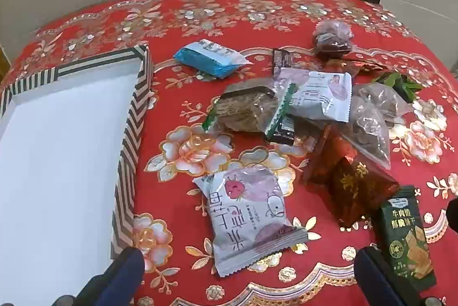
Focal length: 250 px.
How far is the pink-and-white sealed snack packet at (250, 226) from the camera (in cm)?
17.1
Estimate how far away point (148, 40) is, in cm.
29.8
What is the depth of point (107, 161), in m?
0.197
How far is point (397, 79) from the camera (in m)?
0.244
